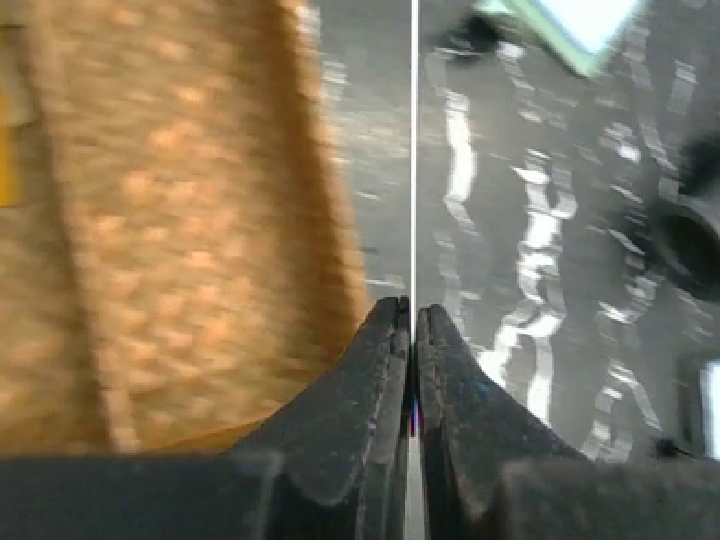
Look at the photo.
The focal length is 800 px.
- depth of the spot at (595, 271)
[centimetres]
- Depth: 38.3 cm.
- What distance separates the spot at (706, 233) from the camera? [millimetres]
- The camera is 355 mm from the spot at (706, 233).
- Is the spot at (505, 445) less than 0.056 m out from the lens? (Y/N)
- N.
